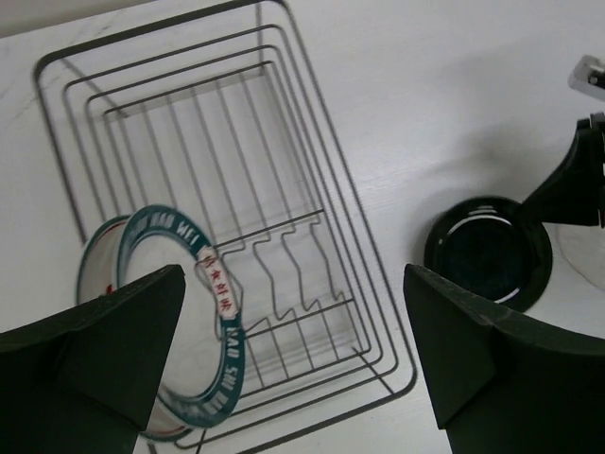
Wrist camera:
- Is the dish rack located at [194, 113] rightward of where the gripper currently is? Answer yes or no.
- No
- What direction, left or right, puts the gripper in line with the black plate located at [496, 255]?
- Right for the black plate located at [496, 255].
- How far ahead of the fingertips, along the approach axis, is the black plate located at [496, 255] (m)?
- 0.180 m.
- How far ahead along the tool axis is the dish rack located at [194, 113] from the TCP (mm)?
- Around 316 mm to go.
